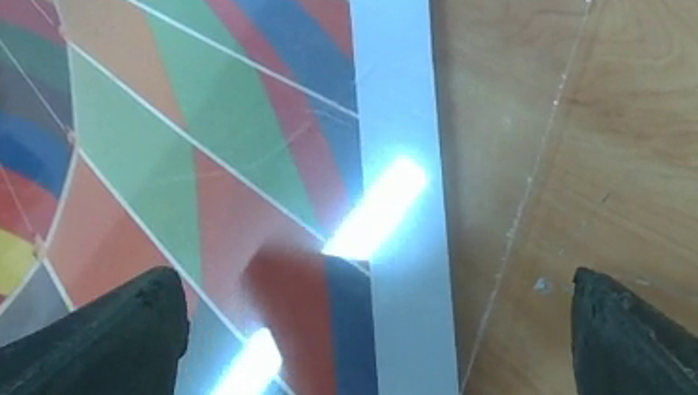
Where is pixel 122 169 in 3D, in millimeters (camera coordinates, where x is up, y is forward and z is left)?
(6, 180, 49)

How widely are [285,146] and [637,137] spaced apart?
7.0 centimetres

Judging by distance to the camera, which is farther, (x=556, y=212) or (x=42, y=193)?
(x=42, y=193)

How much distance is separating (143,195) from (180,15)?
0.130 feet

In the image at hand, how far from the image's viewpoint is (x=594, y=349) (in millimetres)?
122

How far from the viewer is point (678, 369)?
0.092 meters

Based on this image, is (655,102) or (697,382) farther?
(655,102)

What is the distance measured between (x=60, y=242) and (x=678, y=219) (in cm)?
13.2

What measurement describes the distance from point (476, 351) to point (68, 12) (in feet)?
0.383

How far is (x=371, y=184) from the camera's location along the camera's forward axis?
0.531 feet

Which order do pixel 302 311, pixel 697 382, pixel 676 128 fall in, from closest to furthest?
pixel 697 382
pixel 676 128
pixel 302 311

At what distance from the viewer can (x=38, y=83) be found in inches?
7.35

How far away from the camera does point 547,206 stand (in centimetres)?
15.4

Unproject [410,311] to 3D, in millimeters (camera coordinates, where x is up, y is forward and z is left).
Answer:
(-23, 160, -13)

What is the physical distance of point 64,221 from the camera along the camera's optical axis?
185mm

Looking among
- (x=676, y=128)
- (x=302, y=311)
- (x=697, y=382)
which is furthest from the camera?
(x=302, y=311)

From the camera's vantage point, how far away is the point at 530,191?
0.155m

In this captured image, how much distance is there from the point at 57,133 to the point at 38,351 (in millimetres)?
91

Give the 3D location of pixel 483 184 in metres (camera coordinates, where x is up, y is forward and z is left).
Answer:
(0.003, 0.158, -0.027)

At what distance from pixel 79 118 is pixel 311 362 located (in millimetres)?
75

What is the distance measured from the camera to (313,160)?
16.6 cm

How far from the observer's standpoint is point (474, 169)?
158 mm

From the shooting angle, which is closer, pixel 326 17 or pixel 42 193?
pixel 326 17
